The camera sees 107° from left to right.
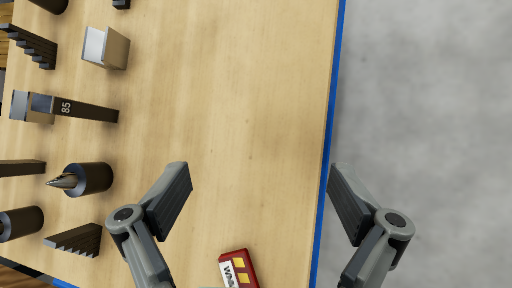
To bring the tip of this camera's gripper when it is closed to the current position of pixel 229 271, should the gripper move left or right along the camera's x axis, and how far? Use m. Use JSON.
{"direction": "left", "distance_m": 0.035}

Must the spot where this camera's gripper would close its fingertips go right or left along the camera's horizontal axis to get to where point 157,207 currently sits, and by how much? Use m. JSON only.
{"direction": "left", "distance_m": 0.051}

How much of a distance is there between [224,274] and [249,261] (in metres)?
0.04

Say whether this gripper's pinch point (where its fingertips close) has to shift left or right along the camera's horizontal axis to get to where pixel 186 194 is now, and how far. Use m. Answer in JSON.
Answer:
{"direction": "left", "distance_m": 0.049}

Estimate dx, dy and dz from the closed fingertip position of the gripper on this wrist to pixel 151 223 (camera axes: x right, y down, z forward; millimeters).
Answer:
(-54, 18, -39)

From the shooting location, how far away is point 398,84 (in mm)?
1074

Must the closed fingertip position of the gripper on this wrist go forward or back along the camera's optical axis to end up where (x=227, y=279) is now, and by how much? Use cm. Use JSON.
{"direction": "forward", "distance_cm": 10.3}

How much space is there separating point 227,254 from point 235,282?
1.27 inches

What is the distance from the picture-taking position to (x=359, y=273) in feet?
0.21

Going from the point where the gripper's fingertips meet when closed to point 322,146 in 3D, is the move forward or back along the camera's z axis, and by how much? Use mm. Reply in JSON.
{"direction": "forward", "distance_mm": 96}

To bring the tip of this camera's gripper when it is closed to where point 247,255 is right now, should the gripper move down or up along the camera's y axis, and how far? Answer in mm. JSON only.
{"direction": "down", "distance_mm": 118}

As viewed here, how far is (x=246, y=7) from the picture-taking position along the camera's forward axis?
260 mm

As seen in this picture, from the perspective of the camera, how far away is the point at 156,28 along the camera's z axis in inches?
11.66

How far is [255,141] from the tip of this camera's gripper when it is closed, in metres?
0.12

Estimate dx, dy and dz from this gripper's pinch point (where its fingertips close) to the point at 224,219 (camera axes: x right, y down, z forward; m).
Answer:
(-0.044, 0.079, 0.123)

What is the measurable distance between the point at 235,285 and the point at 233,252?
0.119 feet

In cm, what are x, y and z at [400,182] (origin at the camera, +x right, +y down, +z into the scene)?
(79.9, 21.3, 105.5)

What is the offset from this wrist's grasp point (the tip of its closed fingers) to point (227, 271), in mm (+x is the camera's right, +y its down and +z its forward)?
(-37, 137, 103)

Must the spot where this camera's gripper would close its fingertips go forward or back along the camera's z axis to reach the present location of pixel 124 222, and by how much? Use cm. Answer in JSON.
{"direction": "back", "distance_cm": 5.0}

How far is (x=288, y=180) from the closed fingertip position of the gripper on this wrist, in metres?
0.11
